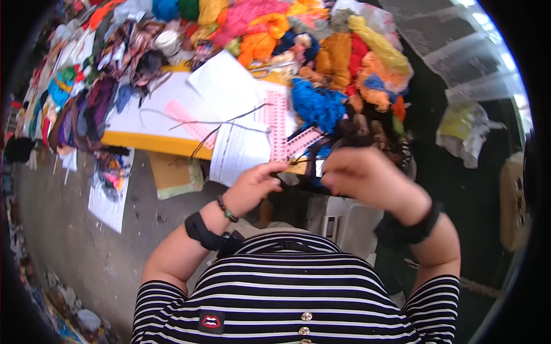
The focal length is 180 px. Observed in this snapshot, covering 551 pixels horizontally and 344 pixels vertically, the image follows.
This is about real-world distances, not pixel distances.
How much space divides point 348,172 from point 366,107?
2.010 ft

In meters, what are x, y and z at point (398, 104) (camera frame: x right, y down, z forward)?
(0.686, -0.370, 0.705)

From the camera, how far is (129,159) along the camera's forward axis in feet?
3.911

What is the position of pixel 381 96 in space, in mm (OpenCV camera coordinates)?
(483, -331, 593)

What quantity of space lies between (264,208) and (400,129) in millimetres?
1041

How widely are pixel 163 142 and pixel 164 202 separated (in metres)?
0.762

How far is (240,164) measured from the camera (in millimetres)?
664

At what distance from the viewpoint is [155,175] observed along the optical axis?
81.1cm

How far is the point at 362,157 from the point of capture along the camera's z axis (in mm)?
200

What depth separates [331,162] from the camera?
227mm

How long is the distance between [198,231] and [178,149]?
472 millimetres

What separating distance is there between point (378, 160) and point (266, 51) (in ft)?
2.290

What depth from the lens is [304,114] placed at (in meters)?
0.655

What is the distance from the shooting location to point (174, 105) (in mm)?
614

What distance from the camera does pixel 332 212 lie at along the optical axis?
757 mm

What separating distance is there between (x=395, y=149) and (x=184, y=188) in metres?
1.013

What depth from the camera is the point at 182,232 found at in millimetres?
280

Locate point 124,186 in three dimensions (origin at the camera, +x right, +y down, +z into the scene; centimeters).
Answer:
(-130.0, 11.9, 118.7)
